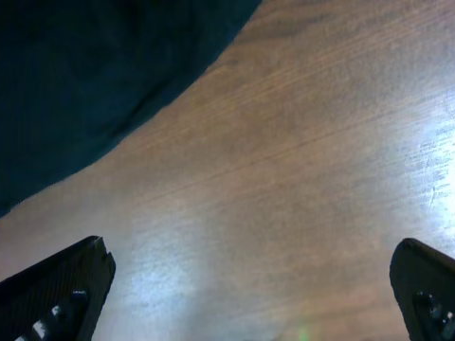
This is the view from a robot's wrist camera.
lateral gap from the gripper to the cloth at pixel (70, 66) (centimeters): 13.7 left
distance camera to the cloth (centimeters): 23.1
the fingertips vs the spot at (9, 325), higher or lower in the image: higher
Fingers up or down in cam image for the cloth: up
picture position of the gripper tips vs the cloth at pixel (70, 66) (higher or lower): lower
